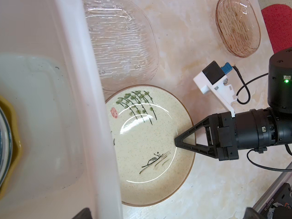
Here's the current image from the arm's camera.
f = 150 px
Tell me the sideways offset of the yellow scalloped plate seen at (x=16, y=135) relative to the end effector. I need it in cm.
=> Left: 18.0 cm.
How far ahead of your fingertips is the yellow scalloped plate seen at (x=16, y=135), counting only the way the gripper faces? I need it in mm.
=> 102 mm.
